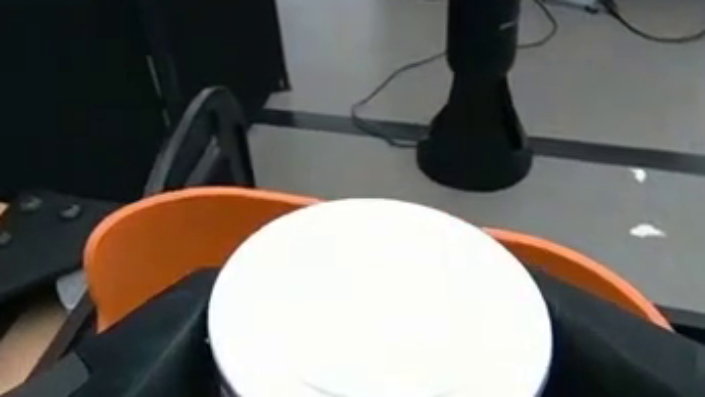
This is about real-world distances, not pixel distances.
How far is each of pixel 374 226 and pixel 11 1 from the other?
3.123 feet

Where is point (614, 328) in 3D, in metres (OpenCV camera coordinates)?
(0.031, 0.015, 0.082)

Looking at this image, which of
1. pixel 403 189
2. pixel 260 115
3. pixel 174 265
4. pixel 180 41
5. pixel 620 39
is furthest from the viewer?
pixel 620 39

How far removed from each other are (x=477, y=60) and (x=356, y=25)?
0.813 m

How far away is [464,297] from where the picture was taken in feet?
0.290

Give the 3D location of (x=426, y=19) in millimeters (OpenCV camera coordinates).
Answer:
(224, -556, 2073)

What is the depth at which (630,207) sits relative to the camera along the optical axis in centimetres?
144.1

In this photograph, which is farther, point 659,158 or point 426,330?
point 659,158

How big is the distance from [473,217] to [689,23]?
100.4cm

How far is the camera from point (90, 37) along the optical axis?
102.7cm

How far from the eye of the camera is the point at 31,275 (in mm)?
231

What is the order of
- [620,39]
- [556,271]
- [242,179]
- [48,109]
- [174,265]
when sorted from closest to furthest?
[556,271] → [174,265] → [242,179] → [48,109] → [620,39]

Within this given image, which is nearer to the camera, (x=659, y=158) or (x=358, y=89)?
(x=659, y=158)

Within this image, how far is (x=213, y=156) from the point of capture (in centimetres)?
26.9

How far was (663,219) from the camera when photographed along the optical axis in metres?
1.413

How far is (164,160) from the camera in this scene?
0.241 m

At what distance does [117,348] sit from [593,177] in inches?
60.89

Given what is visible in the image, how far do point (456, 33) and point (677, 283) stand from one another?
629mm

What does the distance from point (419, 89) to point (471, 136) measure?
1.316 ft

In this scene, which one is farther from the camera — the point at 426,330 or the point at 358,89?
the point at 358,89

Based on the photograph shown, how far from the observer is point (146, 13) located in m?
1.126

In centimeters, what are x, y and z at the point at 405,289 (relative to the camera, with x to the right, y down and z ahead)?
(0.7, 1.2, 8.8)

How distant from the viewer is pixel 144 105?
1.190 m
